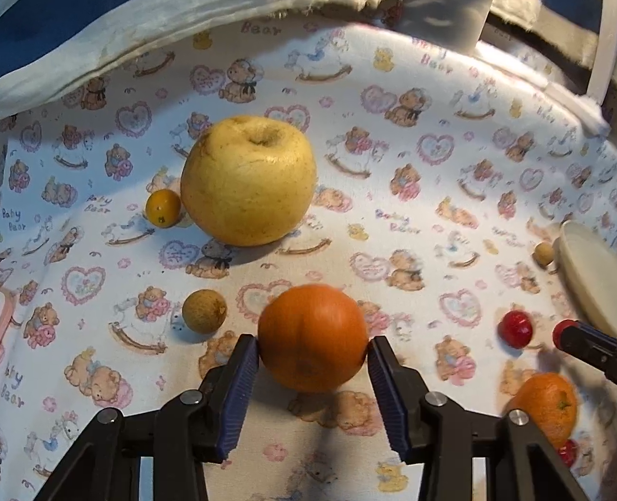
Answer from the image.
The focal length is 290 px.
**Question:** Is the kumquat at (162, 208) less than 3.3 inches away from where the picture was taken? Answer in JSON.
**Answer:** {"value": false}

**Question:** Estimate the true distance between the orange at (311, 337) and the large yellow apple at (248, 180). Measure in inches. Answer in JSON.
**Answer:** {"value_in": 3.6}

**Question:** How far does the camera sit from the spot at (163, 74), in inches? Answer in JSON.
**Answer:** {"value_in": 7.0}

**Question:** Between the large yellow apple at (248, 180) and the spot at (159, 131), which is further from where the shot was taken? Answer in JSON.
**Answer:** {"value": "spot at (159, 131)"}

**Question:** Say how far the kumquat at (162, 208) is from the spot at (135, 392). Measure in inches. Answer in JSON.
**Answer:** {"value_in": 4.9}

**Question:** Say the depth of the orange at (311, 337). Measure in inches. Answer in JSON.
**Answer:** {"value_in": 4.0}

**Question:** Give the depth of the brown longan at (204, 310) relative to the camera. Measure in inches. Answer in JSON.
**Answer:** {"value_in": 5.4}

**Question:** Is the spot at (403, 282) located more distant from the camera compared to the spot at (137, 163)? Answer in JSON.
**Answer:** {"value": false}

